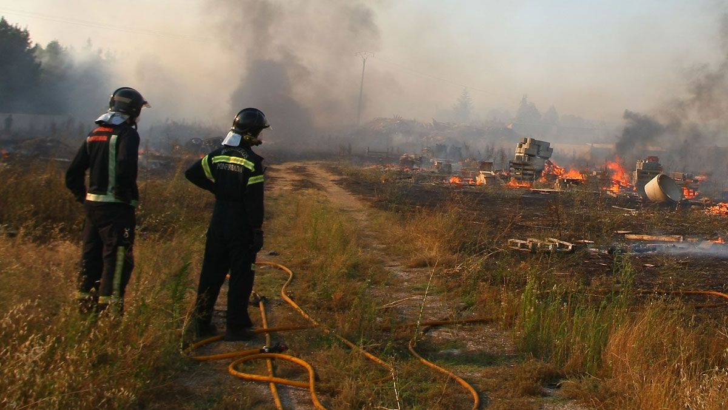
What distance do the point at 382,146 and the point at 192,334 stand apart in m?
57.4

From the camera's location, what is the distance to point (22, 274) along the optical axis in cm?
422

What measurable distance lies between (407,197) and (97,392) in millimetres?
15921

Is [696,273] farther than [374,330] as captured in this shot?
Yes

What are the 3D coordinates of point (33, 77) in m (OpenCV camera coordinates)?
(-23.19, -8.93, 40.16)

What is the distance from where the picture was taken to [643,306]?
5.99 metres

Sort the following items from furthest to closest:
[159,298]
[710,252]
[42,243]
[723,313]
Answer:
[710,252] → [42,243] → [723,313] → [159,298]

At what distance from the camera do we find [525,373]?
4.35 m

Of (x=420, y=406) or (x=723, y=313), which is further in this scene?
(x=723, y=313)

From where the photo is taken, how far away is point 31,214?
8.05m

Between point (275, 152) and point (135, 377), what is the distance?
40.8 meters

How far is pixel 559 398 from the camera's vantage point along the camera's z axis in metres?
4.11

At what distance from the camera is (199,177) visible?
201 inches

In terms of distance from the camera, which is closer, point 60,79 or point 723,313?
point 723,313

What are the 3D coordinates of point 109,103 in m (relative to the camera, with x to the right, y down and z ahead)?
(-2.16, -0.86, 4.86)

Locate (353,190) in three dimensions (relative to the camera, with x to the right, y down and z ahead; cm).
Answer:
(-39, -53, 2097)

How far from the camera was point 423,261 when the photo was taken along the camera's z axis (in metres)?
8.44

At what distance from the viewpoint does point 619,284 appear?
7.24 m

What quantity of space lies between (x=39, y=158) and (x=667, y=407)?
15.3m

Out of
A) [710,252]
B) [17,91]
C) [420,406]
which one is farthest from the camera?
[17,91]

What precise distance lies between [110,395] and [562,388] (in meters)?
3.06

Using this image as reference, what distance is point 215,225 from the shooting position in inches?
198

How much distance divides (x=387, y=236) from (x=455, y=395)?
6.67 meters
